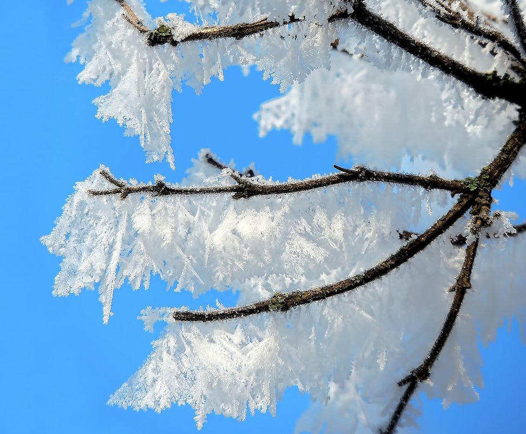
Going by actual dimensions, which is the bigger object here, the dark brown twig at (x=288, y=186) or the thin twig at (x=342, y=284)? The dark brown twig is larger.
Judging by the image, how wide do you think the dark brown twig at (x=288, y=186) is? About 0.6 cm, judging by the image.
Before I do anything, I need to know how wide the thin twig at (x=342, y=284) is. That'd be about 0.6 cm.
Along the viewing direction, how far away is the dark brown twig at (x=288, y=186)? It's about 36.7 cm away.
